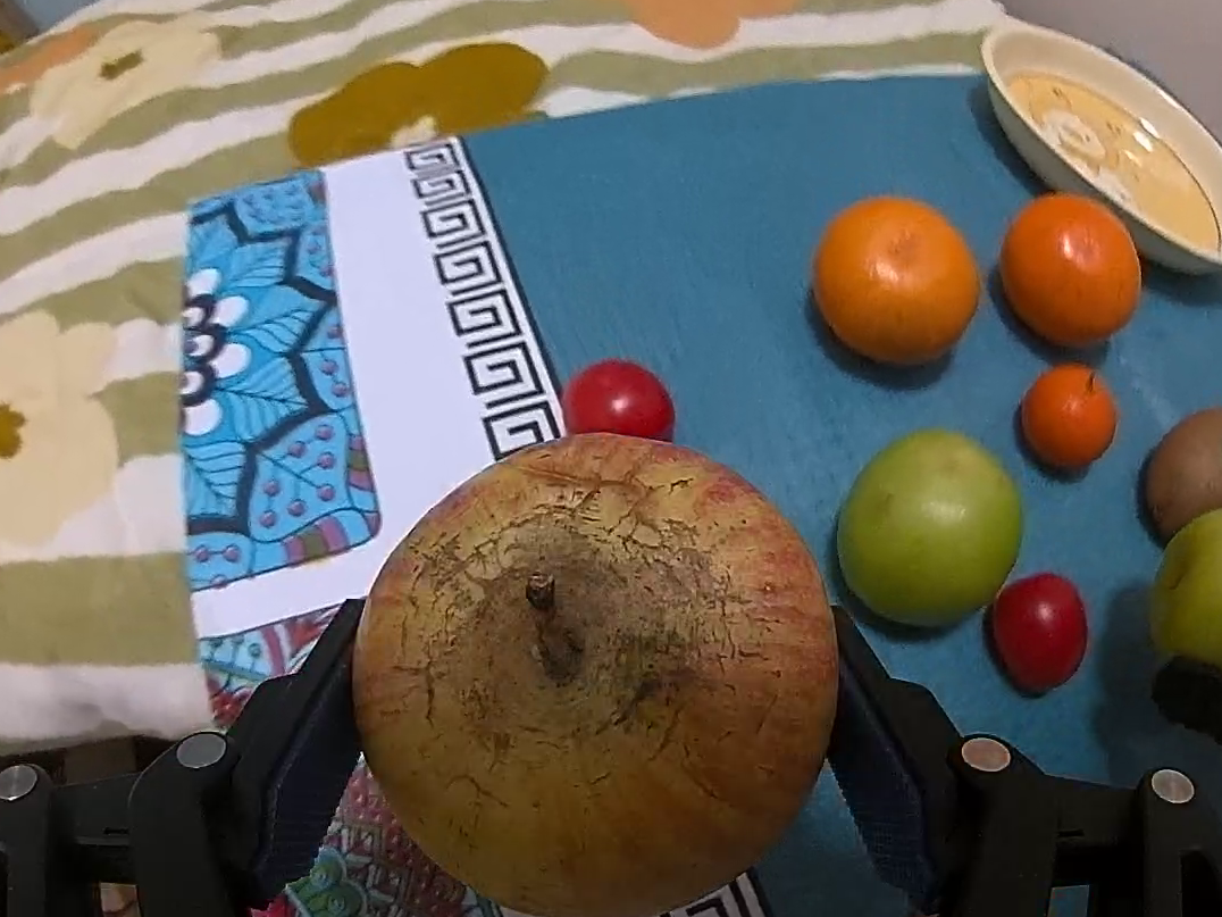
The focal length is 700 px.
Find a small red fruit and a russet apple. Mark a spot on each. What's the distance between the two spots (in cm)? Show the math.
Small red fruit: at (619, 401), depth ≈ 19.4 cm
Russet apple: at (596, 680), depth ≈ 8.1 cm
Offset in the image plane ≈ 3.9 cm
Depth offset = 19.4 − 8.1 = 11.3 cm
Straight-line distance = √(offset in the image plane² + depth offset²) = √(3.9² + 11.3²) = 12.0 cm
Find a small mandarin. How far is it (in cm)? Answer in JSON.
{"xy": [1070, 415], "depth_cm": 19.4}
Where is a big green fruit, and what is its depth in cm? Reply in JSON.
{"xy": [928, 526], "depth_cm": 15.8}
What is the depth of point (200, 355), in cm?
22.8
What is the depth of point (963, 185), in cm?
28.7
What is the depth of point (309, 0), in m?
0.726
